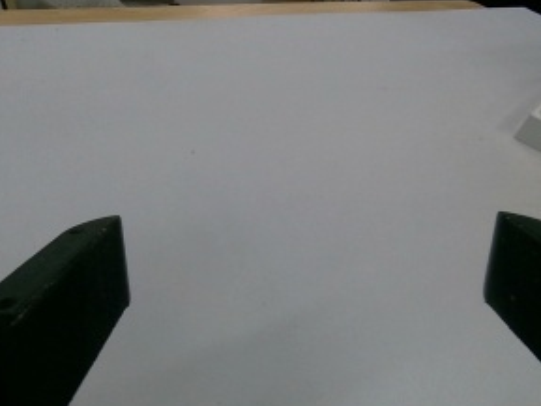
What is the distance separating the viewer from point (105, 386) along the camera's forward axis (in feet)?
0.502

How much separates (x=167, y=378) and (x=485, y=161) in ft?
0.878

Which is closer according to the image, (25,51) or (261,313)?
(261,313)

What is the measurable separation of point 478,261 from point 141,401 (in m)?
0.187

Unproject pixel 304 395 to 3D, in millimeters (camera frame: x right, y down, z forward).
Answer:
(13, 77, 161)

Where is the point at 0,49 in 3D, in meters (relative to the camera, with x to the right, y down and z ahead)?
(-0.221, -0.126, 0.328)

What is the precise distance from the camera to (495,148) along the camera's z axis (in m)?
0.319

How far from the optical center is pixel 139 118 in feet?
0.929

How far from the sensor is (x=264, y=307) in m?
0.188

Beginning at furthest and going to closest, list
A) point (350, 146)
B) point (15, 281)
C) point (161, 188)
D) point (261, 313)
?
point (350, 146)
point (161, 188)
point (261, 313)
point (15, 281)

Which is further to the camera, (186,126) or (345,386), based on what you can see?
(186,126)

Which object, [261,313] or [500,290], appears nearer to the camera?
[500,290]

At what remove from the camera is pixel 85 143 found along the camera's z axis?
256 mm

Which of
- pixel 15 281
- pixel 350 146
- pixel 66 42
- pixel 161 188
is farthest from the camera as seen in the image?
pixel 66 42

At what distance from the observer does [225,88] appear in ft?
1.080

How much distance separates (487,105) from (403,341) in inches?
10.97

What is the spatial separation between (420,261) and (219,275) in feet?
0.358

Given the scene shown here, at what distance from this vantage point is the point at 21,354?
0.060m

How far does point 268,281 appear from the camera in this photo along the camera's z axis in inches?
7.84

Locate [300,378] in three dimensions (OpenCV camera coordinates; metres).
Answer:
(0.012, 0.072, 0.166)

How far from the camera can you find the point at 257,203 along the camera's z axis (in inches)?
9.38

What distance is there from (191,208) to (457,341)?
150 millimetres

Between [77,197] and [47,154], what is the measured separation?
4.5 centimetres
